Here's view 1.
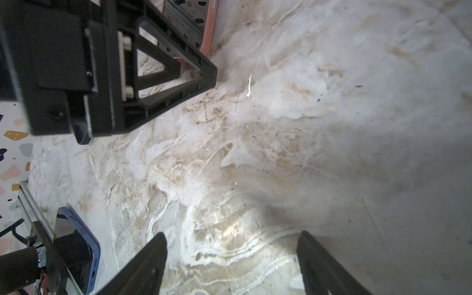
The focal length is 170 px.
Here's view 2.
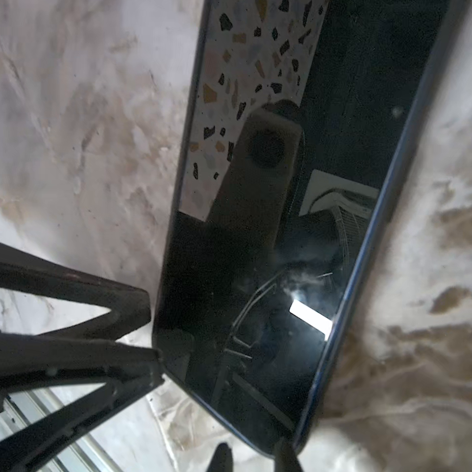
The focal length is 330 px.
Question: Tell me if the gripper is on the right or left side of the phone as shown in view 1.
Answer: Right.

